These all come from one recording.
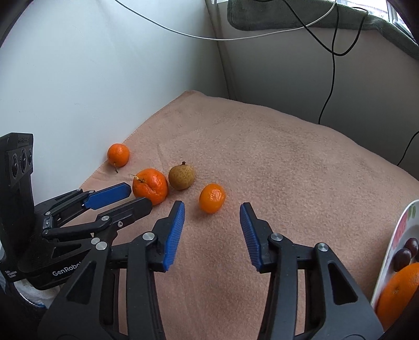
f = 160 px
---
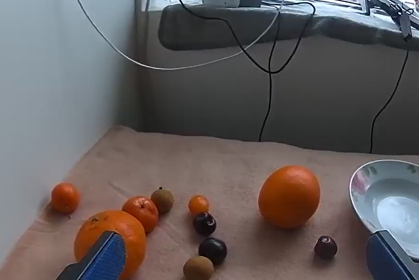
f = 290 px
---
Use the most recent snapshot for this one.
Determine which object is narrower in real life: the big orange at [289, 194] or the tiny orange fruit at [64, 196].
The tiny orange fruit
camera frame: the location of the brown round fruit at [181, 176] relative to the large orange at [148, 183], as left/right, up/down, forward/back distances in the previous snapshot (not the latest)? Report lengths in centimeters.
3.3 centimetres right, then 0.7 centimetres up, then 0.7 centimetres forward
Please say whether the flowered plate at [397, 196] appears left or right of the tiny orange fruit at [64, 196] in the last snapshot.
Right
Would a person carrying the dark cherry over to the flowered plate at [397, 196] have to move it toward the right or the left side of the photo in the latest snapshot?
Right
